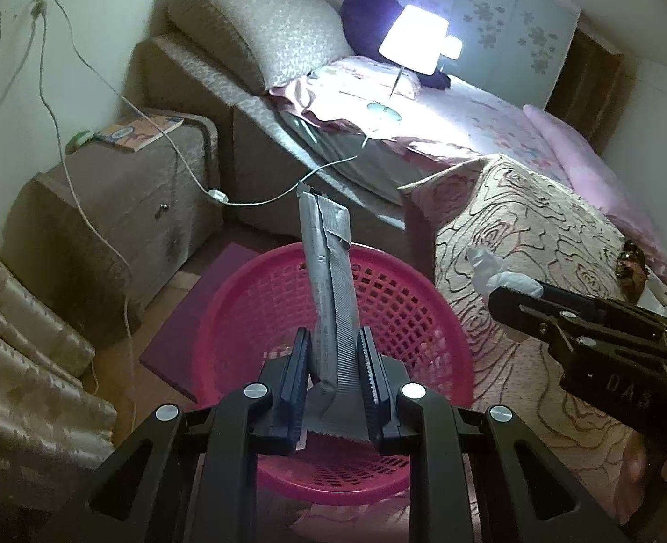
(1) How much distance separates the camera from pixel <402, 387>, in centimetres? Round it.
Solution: 8 cm.
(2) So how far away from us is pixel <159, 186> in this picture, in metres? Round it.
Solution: 0.59 m.
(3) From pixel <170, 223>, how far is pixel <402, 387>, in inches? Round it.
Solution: 31 in.
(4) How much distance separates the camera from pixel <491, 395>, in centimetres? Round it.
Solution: 16 cm.
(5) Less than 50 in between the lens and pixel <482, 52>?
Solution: Nope.
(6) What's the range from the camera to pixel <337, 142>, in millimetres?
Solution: 719 mm.
